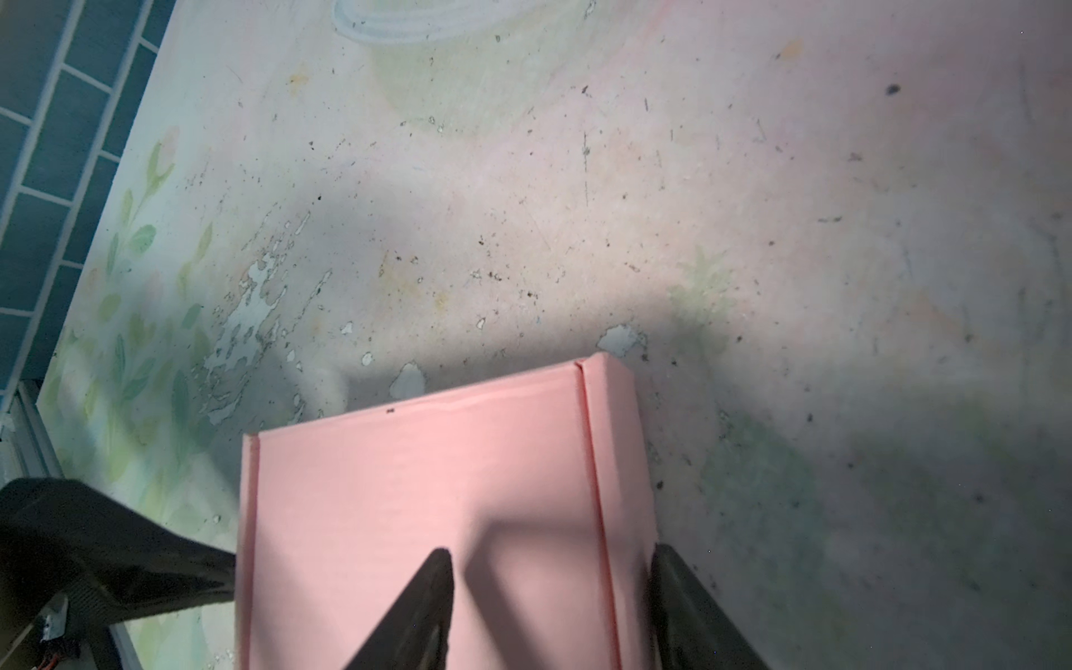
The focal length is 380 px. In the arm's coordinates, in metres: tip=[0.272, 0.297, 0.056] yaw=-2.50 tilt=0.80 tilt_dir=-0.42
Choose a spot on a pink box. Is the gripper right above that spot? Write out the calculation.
Pink box: at (428, 523)
Spot straight below the gripper: (541, 567)
Gap right in the image: about -0.037 m
Gap up in the image: about 0.008 m
Image right, in the arm's axes = (cos(yaw), sin(yaw)) = (cos(-2.50), sin(-2.50)) = (-0.801, -0.598)
Image up, in the arm's axes = (-sin(yaw), cos(yaw)) = (0.598, -0.801)
Move = gap right * image right + gap up * image up = -0.037 * (-0.801, -0.598) + 0.008 * (0.598, -0.801) = (0.034, 0.016) m
Goal = tip + move = (0.272, 0.297) + (0.034, 0.016) = (0.306, 0.313) m
Distance to move = sqrt(0.034^2 + 0.016^2) = 0.038 m
Lined up (within 0.02 m)? 0.038 >= 0.02, so no
